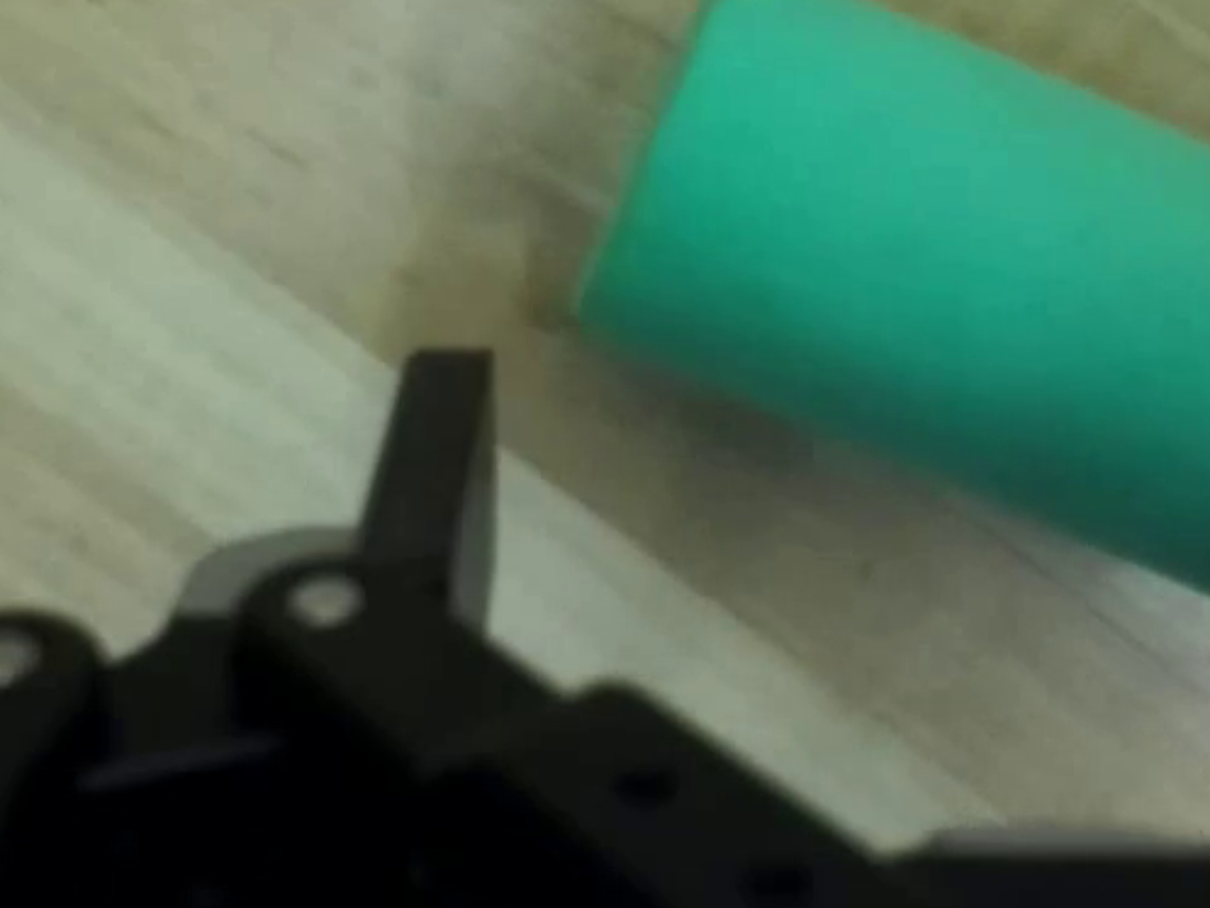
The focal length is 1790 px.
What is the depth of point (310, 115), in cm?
18.4
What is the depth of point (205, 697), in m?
0.111
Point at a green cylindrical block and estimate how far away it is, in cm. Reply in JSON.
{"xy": [933, 254], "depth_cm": 14.6}
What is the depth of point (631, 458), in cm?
18.8
